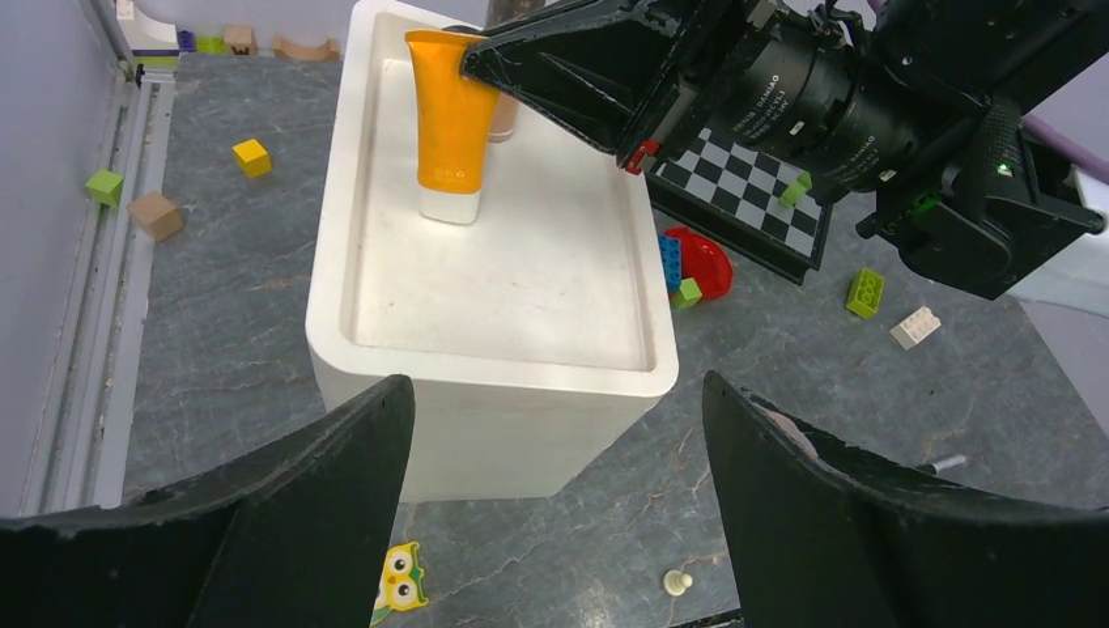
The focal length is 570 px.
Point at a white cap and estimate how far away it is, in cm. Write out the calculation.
Location: (451, 208)
Opposite edges: (418, 203), (478, 208)
Span in pixels = sqrt((478 - 418)^2 + (208 - 203)^2) = 60 px
Actual span: about 3.4 cm
Depth = focal length * actual span / span in pixels = 570 * 3.4 / 60 = 32.3 cm
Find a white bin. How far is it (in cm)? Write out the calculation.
Location: (510, 308)
Opposite edges: (318, 239), (663, 290)
Span in pixels = sqrt((663 - 318)^2 + (290 - 239)^2) = 349 px
Actual span: about 19.3 cm
Depth = focal length * actual span / span in pixels = 570 * 19.3 / 349 = 31.5 cm
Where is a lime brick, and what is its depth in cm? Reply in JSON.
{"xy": [865, 297], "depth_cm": 71.9}
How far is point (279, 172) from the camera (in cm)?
61.0
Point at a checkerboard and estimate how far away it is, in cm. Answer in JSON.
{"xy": [729, 175], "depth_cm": 73.9}
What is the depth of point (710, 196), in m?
0.71
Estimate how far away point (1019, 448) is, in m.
0.69
